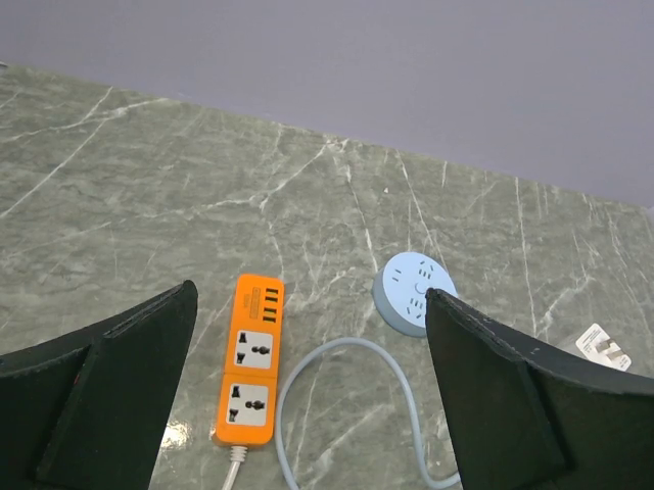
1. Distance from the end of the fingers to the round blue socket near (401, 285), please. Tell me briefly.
It measures 13.3 inches.
